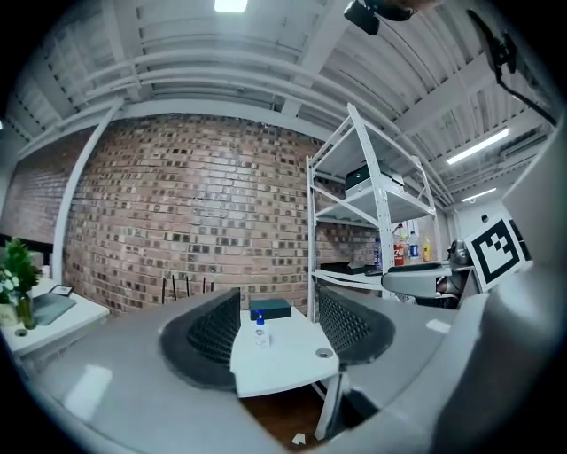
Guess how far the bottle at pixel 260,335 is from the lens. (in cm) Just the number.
40.6
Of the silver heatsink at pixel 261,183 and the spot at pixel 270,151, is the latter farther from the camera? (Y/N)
not visible
